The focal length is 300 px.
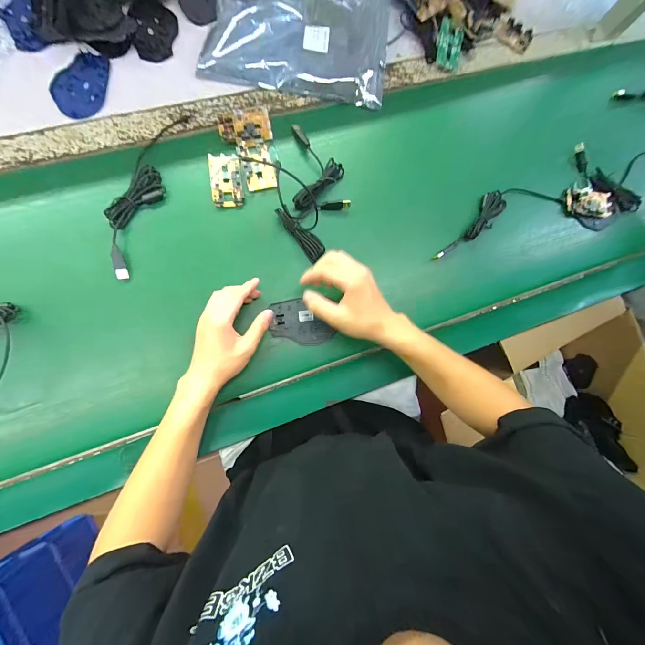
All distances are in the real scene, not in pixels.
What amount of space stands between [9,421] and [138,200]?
0.340 m

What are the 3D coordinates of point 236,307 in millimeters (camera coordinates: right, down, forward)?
(-112, -19, 395)

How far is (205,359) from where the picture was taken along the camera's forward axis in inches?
15.08

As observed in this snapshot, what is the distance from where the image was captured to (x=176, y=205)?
1.499 feet

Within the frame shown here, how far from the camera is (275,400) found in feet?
1.547

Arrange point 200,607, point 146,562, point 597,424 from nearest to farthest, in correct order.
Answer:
point 200,607 < point 146,562 < point 597,424

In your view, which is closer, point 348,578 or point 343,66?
point 348,578

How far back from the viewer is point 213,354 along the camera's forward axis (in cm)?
38.1

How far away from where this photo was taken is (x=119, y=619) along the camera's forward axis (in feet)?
0.822

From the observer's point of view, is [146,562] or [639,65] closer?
[146,562]

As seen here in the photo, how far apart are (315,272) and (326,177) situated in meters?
0.181

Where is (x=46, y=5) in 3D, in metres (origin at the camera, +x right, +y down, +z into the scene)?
(-0.421, -0.483, 0.465)

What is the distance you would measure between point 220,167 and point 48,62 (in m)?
0.304

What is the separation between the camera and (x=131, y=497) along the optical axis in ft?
1.132

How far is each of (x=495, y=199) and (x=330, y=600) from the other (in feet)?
1.975

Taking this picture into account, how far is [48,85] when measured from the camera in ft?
1.497

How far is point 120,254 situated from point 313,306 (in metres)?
0.289

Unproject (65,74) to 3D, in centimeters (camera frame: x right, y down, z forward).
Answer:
(-39.1, -37.7, 46.3)

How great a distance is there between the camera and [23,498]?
1.291 ft

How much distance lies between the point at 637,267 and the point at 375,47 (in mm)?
636

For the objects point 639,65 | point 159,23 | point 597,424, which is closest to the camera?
point 159,23

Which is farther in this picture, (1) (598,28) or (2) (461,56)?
(1) (598,28)

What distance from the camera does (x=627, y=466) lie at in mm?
799
